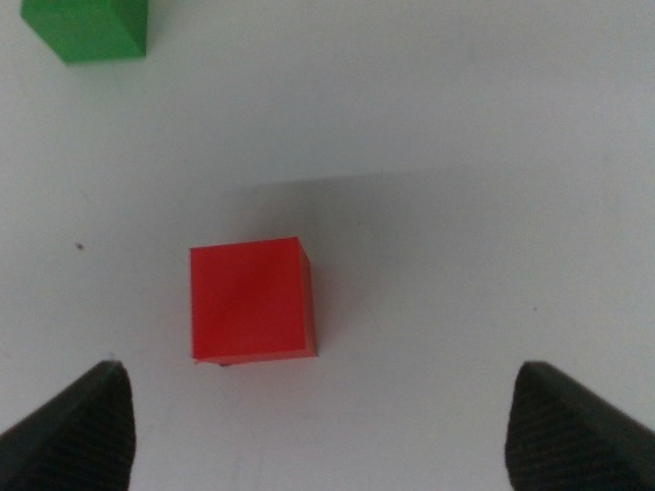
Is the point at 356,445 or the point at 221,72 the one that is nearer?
the point at 356,445

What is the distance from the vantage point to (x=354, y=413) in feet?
0.980

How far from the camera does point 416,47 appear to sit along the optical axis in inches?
13.79

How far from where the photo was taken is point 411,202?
0.325 metres

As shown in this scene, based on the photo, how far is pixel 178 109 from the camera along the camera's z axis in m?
0.352

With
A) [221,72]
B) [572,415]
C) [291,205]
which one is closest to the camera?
[572,415]

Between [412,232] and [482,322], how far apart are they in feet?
0.183

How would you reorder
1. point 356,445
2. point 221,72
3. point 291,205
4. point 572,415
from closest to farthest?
point 572,415
point 356,445
point 291,205
point 221,72

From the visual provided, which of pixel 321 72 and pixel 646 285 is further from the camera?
pixel 321 72

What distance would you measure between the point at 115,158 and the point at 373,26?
16.6cm

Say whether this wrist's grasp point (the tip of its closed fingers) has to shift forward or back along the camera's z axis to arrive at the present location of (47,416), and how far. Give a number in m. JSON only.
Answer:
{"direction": "back", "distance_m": 0.030}

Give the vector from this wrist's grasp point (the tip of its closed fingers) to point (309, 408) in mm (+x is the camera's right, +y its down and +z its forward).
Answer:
(-7, 47, 182)

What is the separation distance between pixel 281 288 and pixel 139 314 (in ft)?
0.335

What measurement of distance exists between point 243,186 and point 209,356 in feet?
0.370

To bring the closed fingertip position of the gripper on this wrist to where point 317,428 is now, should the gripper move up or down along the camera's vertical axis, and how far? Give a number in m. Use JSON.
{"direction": "down", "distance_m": 0.056}

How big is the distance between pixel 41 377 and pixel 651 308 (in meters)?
0.304

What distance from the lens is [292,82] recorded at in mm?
350

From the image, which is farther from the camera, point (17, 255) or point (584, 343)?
point (17, 255)

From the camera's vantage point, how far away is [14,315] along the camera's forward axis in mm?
325

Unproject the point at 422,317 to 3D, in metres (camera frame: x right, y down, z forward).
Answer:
(0.047, 0.035, 0.309)

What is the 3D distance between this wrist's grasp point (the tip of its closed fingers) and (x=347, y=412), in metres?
0.187

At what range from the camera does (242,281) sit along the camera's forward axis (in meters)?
0.261

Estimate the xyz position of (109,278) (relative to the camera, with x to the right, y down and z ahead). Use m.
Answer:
(-0.118, 0.018, 0.326)

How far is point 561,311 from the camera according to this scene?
11.99 inches

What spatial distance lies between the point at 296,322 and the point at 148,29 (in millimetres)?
222

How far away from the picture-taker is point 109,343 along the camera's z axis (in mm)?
317

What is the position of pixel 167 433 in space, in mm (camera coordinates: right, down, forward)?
(-80, 94, 303)
